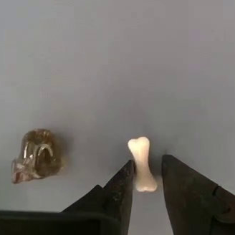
(1) the brownish translucent skull trinket @ (36, 155), width
[A] 2cm
[B] 4cm
[C] 7cm
Solution: A
(2) How much distance separates the camera from the brownish translucent skull trinket @ (36, 155)?
[A] 18cm
[B] 10cm
Solution: B
(3) depth of the small white bone @ (142, 162)
[A] 7cm
[B] 10cm
[C] 4cm
[D] 16cm
Solution: B
